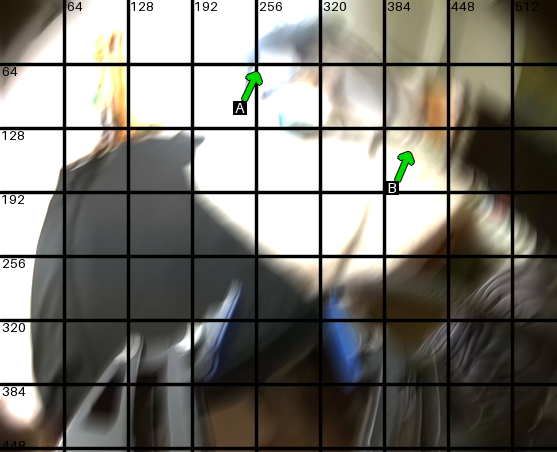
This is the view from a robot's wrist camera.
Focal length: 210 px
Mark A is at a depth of 48 centimetres.
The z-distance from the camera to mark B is 52 centimetres.
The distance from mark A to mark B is 50 centimetres.
